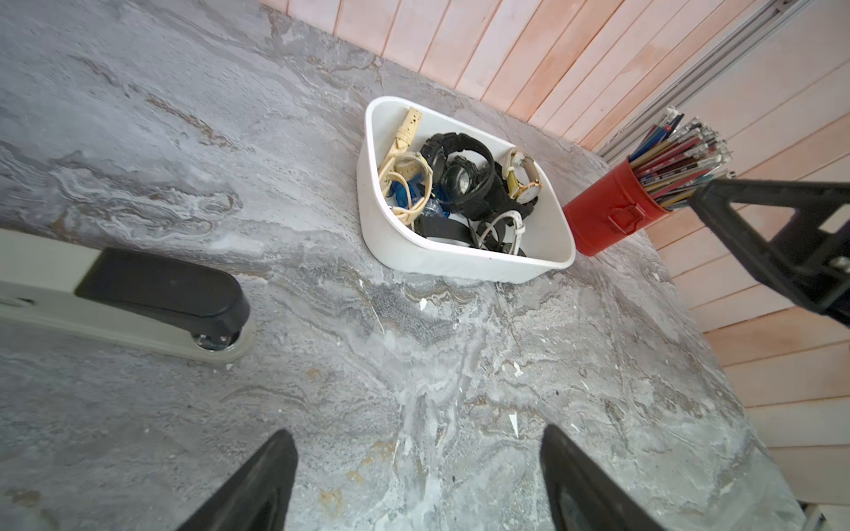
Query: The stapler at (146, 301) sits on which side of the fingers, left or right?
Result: left
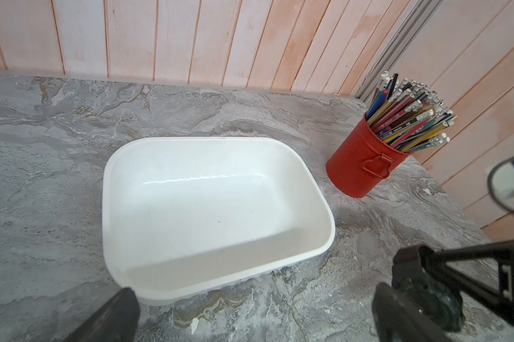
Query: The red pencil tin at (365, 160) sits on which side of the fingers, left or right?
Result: right
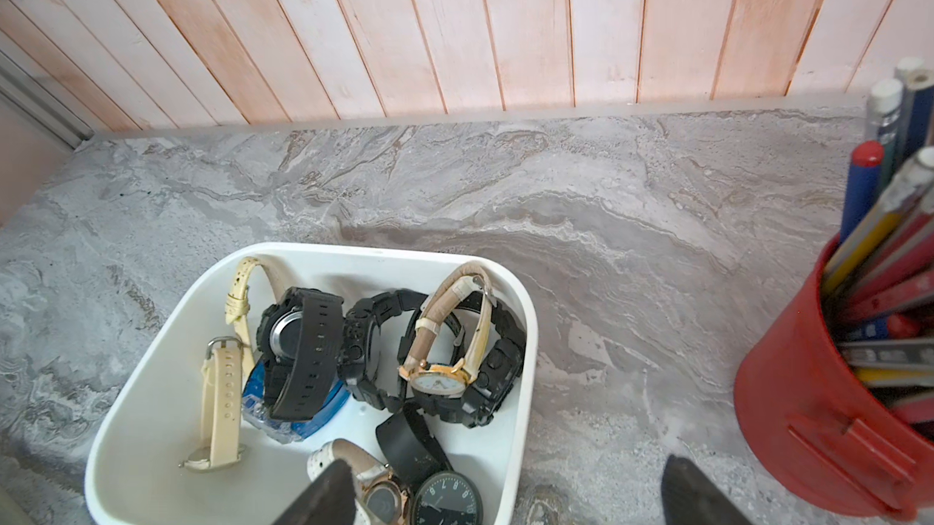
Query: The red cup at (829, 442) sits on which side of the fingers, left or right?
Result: right
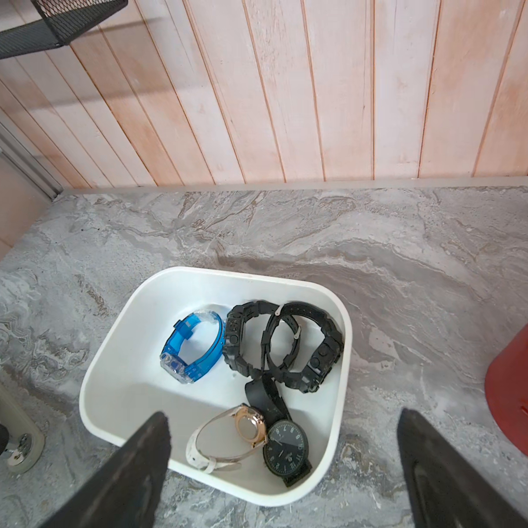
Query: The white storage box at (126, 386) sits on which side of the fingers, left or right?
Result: left
